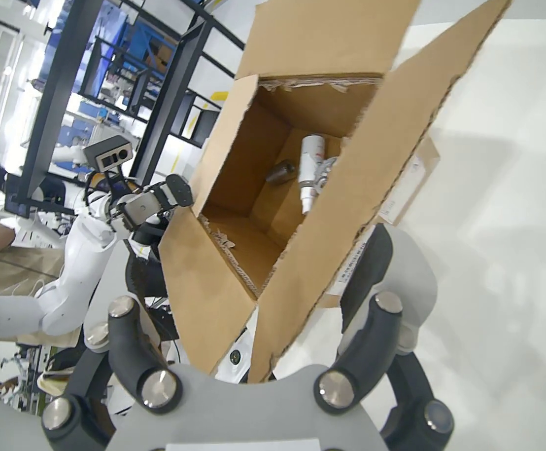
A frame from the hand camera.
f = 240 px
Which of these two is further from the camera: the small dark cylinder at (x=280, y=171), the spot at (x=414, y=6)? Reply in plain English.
Of the pair the small dark cylinder at (x=280, y=171) and the spot at (x=414, y=6), the one farther out is the small dark cylinder at (x=280, y=171).
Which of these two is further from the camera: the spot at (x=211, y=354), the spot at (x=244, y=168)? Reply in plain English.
Of the pair the spot at (x=211, y=354) and the spot at (x=244, y=168), the one farther out is the spot at (x=244, y=168).
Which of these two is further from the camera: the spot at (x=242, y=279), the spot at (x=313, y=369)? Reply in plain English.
Of the pair the spot at (x=242, y=279) and the spot at (x=313, y=369), the one farther out is the spot at (x=242, y=279).
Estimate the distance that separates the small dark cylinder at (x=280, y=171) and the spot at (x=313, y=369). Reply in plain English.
Measured in 3D, the distance from the small dark cylinder at (x=280, y=171) to the spot at (x=313, y=369) is 41.1cm.
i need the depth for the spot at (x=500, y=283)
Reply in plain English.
The spot at (x=500, y=283) is at a depth of 23.5cm.
